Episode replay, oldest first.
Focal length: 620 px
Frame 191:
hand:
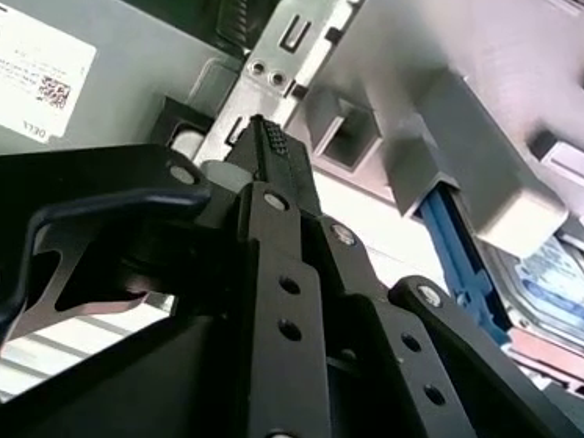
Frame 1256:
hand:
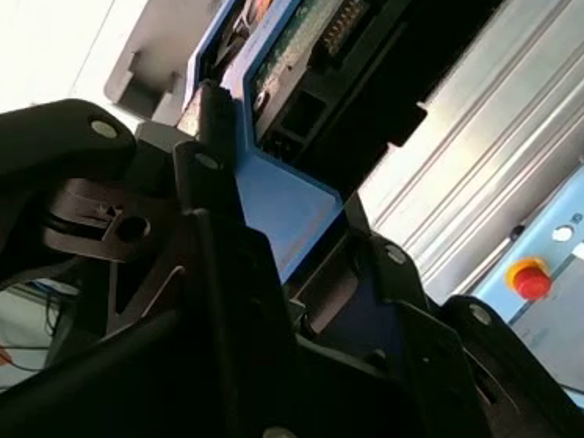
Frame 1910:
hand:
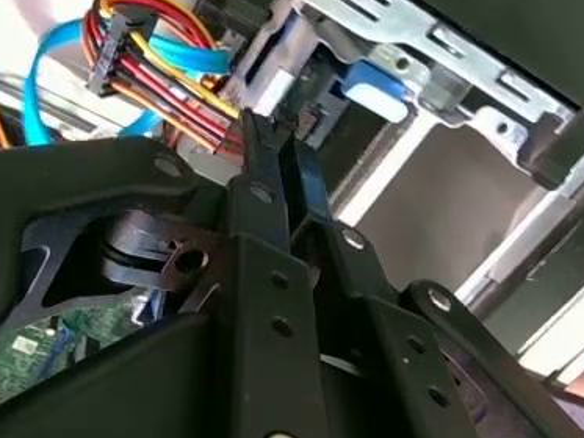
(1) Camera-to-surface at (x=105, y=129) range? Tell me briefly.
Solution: 0.319 m, roughly.
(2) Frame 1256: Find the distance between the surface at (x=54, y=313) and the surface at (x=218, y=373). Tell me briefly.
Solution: Straight line: 1.482 m.
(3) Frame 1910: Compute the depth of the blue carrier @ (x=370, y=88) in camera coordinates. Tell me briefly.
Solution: Looks like 0.157 m.
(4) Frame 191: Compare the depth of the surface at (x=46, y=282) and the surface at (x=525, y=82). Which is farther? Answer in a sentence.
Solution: It's the surface at (x=525, y=82).
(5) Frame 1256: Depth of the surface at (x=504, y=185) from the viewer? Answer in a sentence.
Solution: I'd say 0.576 m.
